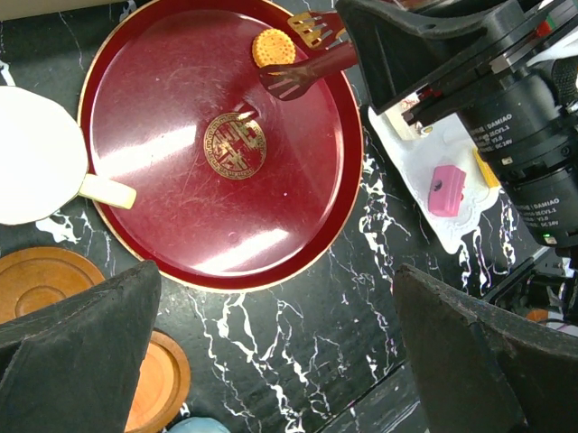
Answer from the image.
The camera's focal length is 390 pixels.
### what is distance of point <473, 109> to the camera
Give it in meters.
approx. 0.226 meters

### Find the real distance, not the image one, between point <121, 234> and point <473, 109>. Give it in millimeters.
approx. 295 millimeters

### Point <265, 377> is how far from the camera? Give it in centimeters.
approx. 44.4 centimeters

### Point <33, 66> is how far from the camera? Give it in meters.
approx. 0.328 meters

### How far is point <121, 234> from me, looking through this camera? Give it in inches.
approx. 13.7 inches

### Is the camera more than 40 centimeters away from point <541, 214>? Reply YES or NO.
NO

